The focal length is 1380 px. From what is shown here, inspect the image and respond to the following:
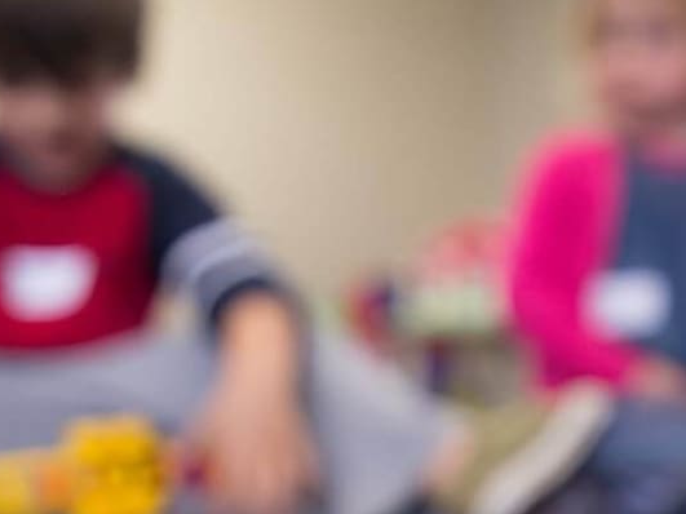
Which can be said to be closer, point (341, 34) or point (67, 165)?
point (67, 165)

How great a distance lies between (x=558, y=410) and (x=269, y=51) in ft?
9.69

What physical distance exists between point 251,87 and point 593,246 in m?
2.55

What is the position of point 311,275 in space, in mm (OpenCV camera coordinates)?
(-88, 54, 3887)

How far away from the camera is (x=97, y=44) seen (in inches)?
37.6

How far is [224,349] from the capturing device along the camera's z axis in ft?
3.35

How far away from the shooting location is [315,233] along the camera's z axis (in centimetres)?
389

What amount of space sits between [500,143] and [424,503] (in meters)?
3.06

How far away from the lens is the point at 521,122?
12.6 feet

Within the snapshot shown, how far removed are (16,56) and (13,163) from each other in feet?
0.43

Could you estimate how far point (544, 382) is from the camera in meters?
1.35

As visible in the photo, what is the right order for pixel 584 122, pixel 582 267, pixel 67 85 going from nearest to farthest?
pixel 67 85 → pixel 582 267 → pixel 584 122

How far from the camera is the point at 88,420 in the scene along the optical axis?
0.99 metres

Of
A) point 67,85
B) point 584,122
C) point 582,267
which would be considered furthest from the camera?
point 584,122

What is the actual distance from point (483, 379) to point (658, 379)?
81.2 inches

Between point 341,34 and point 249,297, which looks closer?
point 249,297

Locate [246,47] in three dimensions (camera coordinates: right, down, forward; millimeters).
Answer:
(-266, -574, 3794)

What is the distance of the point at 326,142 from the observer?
12.8 feet

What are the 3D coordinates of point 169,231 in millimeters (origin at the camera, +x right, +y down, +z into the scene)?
(-134, -19, 1064)

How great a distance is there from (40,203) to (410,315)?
208 cm

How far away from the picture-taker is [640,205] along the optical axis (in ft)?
4.32

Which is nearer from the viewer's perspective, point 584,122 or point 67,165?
point 67,165

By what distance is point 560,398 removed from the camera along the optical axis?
1.00 metres
